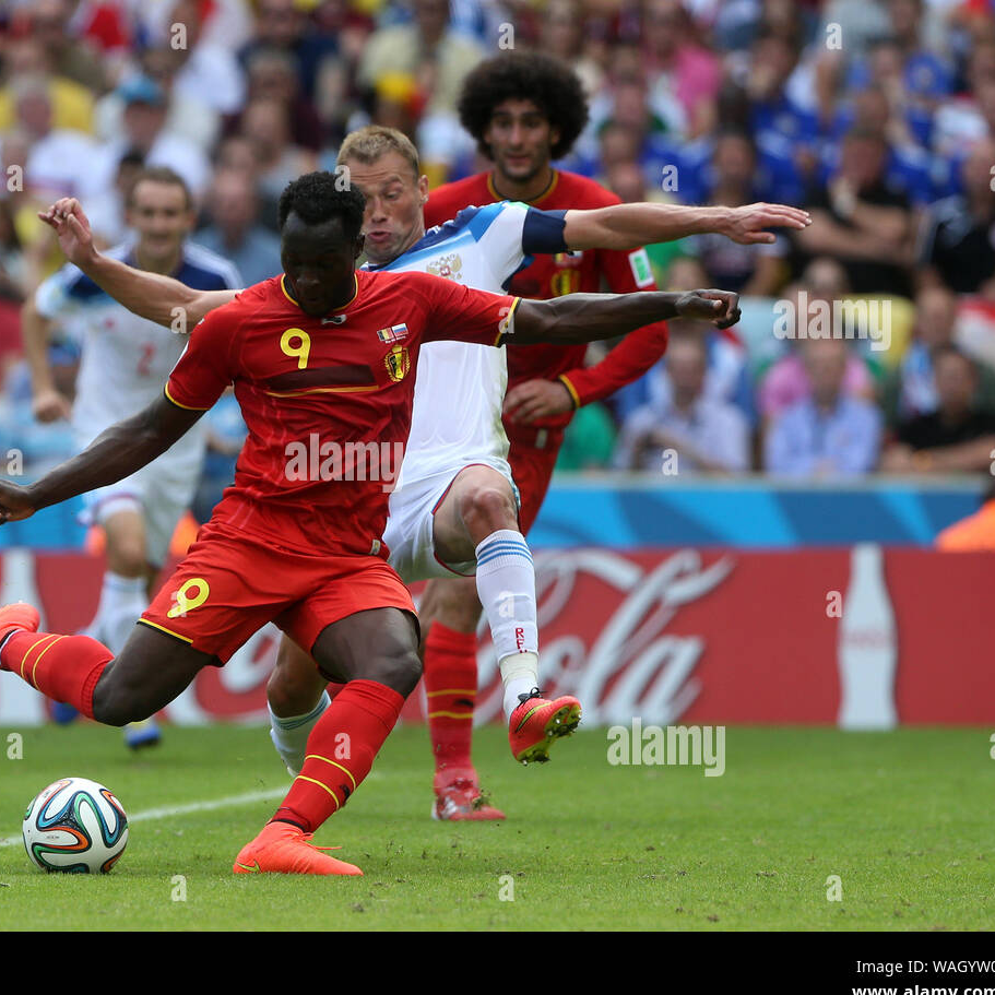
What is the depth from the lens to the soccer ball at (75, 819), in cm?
630.5
